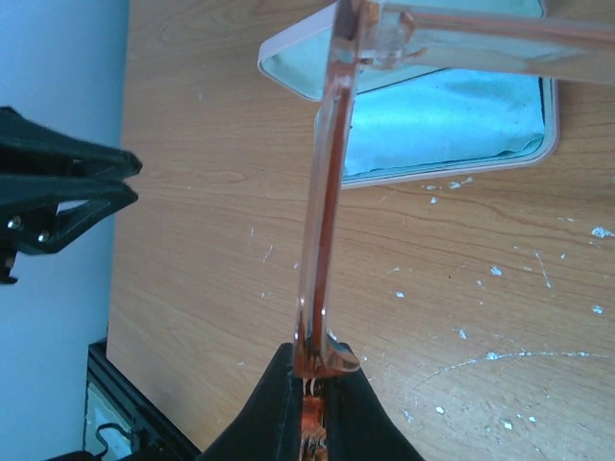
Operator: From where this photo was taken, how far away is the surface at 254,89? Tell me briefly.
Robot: The depth of the surface at 254,89 is 14.8 inches.
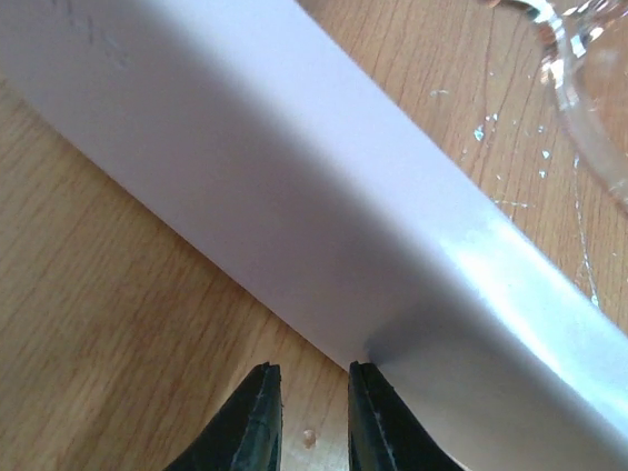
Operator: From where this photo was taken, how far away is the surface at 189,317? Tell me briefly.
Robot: The depth of the surface at 189,317 is 4.5 inches.
